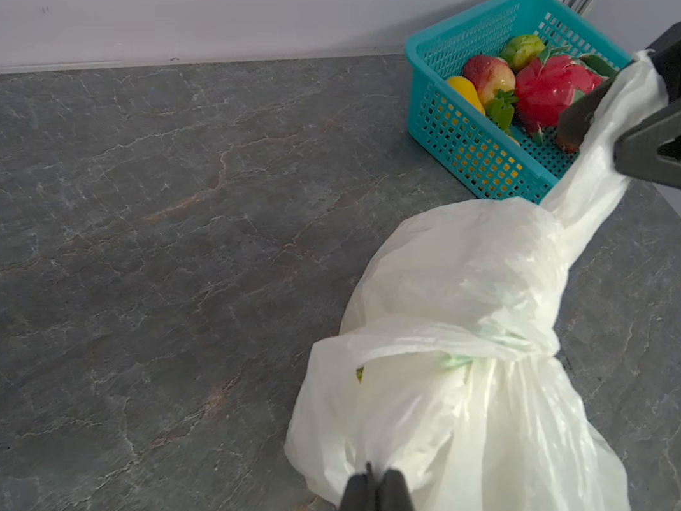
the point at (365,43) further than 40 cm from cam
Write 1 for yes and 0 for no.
1
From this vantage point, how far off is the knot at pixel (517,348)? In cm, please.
12.7
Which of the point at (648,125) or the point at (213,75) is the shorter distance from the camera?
point at (648,125)
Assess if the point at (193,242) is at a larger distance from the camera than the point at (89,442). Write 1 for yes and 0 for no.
1
